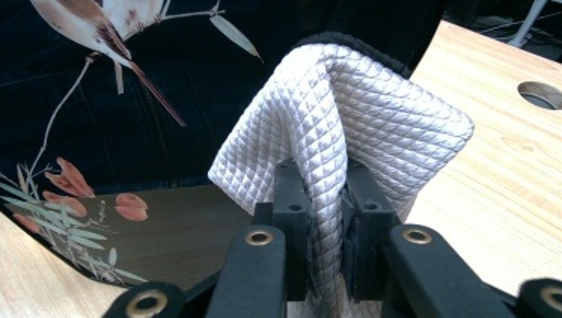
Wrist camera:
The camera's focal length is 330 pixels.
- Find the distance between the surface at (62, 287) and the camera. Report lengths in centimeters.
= 20.3
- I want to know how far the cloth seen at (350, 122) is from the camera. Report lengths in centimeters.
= 8.9
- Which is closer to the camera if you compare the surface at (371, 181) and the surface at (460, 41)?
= surface at (371, 181)
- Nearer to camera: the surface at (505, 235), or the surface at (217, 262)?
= surface at (217, 262)
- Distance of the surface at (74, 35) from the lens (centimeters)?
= 10.2
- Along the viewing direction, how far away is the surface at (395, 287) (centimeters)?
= 6.7
